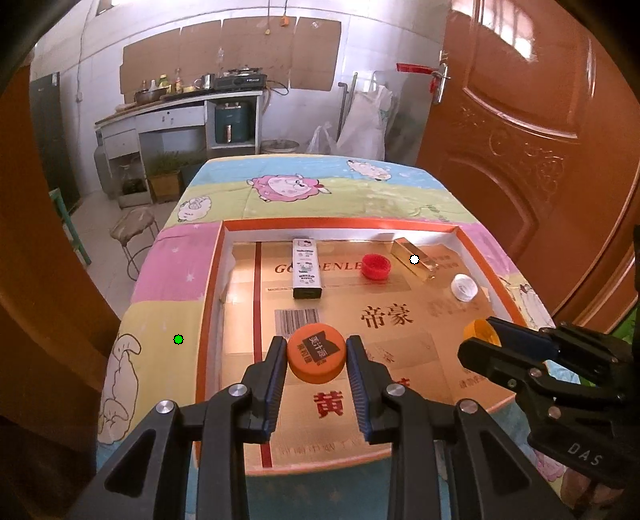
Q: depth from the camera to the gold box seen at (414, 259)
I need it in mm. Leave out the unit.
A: 251
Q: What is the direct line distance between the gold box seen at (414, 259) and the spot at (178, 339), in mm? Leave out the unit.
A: 243
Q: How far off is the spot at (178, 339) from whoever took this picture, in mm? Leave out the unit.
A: 176
